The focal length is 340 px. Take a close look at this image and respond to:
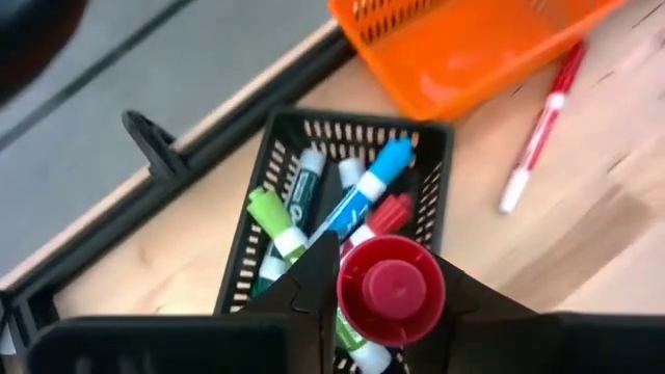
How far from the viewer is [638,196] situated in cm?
20.8

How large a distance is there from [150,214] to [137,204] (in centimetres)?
1.5

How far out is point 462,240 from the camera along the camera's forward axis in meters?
0.220

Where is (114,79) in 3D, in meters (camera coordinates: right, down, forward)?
(-0.775, -0.390, 1.175)

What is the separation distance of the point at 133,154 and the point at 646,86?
46.66 inches

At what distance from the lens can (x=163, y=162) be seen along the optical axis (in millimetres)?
243

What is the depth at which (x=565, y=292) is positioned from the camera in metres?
0.201

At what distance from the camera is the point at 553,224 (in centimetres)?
21.2

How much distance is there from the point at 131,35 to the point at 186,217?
129.5cm

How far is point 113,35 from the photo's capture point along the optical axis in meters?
1.249

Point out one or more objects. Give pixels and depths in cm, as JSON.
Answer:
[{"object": "black bin", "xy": [431, 156], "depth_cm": 20.6}, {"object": "red marker", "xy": [390, 289], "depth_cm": 6.0}]

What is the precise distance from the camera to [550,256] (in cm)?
20.8

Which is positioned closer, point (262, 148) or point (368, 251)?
point (368, 251)

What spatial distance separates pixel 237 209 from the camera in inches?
10.11

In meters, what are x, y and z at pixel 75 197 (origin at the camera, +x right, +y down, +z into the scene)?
(-0.818, 0.025, 1.050)

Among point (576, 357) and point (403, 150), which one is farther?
point (403, 150)

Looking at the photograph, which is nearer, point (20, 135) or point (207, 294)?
point (207, 294)

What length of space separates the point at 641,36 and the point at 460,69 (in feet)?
0.407
